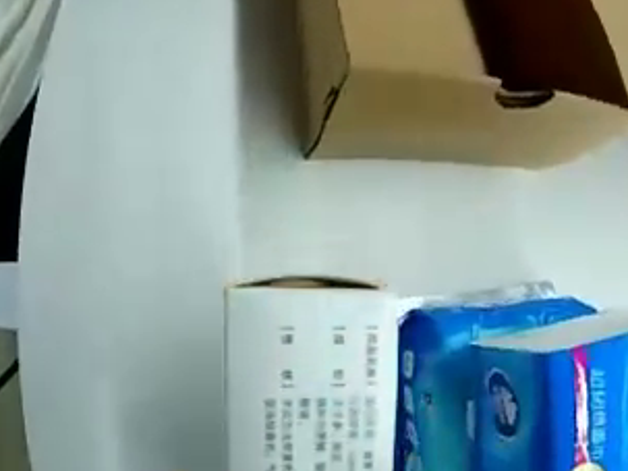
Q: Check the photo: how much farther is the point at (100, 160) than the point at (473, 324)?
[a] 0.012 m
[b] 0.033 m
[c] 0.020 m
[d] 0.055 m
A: [b] 0.033 m
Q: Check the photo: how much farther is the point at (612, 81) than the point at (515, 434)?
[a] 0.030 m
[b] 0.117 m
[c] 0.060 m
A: [c] 0.060 m
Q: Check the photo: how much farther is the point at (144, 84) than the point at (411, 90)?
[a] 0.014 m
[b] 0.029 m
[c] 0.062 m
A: [c] 0.062 m
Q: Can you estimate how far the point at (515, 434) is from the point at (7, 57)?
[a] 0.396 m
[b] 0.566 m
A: [a] 0.396 m
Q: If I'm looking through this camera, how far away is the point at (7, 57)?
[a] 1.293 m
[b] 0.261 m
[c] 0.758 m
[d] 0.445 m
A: [b] 0.261 m
